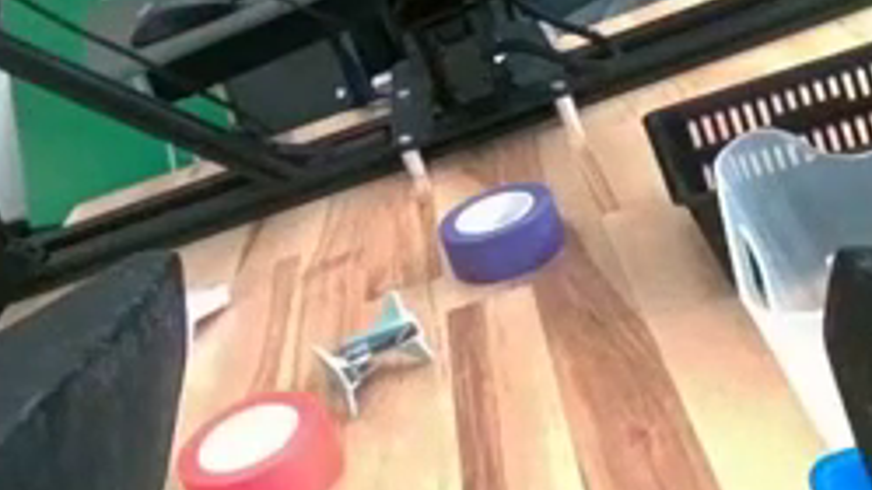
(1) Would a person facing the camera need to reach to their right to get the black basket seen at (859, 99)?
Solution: no
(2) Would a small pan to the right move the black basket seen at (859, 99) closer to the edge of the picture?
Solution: no
